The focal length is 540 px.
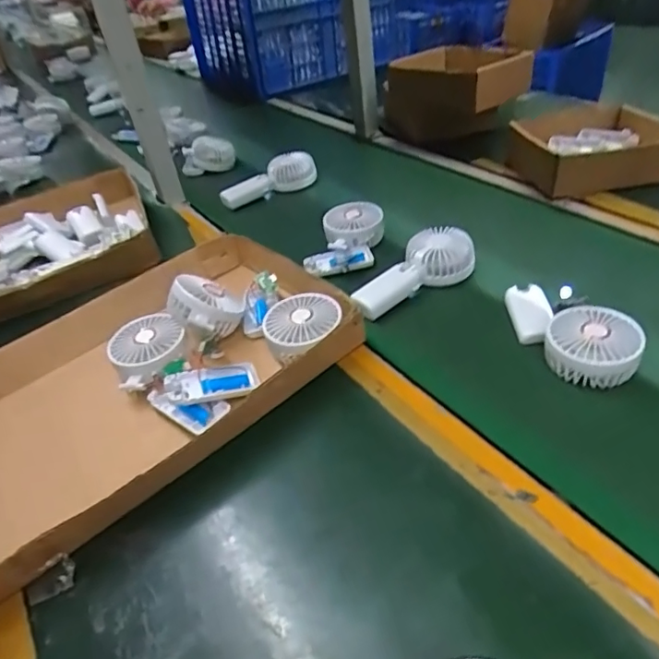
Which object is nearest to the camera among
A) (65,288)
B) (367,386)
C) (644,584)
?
(644,584)

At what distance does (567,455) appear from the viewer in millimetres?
545

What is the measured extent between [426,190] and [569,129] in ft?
0.88

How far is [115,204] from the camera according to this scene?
104.1 centimetres

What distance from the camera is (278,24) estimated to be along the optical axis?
1.46 metres

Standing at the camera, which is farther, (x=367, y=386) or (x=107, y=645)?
(x=367, y=386)

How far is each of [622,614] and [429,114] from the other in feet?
2.98

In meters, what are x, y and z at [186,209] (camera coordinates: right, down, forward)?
(-0.265, -0.224, 1.003)

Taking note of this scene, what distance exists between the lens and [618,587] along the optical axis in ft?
1.24

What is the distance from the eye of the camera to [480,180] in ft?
3.04

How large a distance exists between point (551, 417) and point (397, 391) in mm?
161

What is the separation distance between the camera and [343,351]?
58.1 cm

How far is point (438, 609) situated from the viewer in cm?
38.9

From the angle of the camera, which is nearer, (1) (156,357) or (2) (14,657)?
(2) (14,657)

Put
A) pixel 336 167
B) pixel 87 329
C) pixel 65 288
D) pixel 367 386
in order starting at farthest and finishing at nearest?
pixel 336 167 → pixel 65 288 → pixel 87 329 → pixel 367 386

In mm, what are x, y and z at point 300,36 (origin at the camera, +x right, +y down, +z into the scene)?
(-77, -777, 1432)

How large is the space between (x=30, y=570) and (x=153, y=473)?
0.12 m

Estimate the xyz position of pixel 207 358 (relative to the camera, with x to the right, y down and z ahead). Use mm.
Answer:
(-129, 31, 570)

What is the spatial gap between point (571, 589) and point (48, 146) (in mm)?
1656

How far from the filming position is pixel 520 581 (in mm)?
386

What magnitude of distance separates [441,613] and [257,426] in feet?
0.80

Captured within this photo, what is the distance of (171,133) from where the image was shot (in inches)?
52.08

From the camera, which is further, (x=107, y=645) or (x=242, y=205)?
(x=242, y=205)
